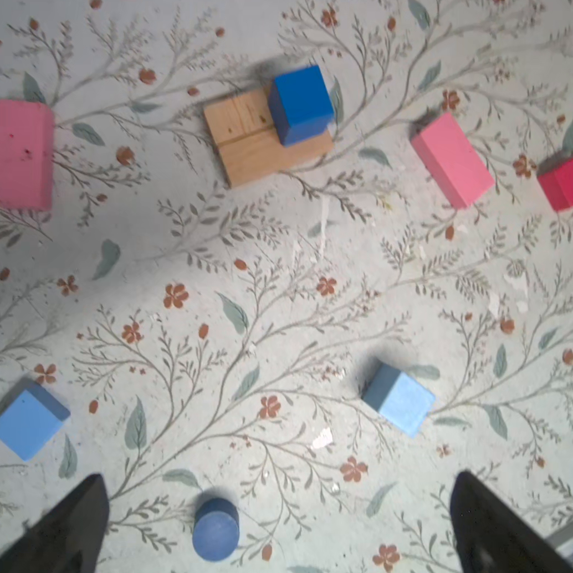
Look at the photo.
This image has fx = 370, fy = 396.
[request] Hey, is the hand aimed at the deep blue wooden cube at <298, 100> to within about 1.3 in?
[reply] Nope.
[request] How much left-right adjustment before the fingers are lined up with the light blue cube at <394, 393>? Measure in inches. Use a full sentence.
[reply] Taken left-right from the claw, the light blue cube at <394, 393> is located 3.0 in to the right.
[request] How much space is there between your fingertips and the red cube at <568, 185>? Measure in inches. Use a full sentence.
[reply] Distance from the claw tips to the red cube at <568, 185> is estimated at 12.1 in.
[request] How far should I advance the hand so its fingertips are level with the deep blue wooden cube at <298, 100>? Measure in inches. Use a full sentence.
[reply] Looking down the gripper's axis, the fingertips are behind the deep blue wooden cube at <298, 100> by 7.2 in.
[request] Along the gripper's forward direction, how far do the fingertips have left to the light blue cube at <394, 393>? Measure in inches. Use a full sentence.
[reply] In the pointing direction, the distance still to close between the jaws and the light blue cube at <394, 393> is 4.8 in.
